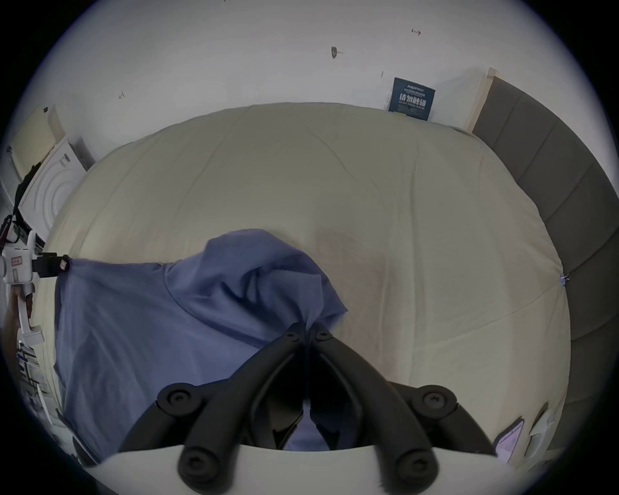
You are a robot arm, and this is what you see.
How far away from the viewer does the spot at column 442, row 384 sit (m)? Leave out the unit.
0.12
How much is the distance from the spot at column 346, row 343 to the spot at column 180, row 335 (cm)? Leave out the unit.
16
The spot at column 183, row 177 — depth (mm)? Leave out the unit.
267
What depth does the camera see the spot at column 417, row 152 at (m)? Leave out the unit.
0.30
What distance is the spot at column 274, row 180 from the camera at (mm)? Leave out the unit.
249
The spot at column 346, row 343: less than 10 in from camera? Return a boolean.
True
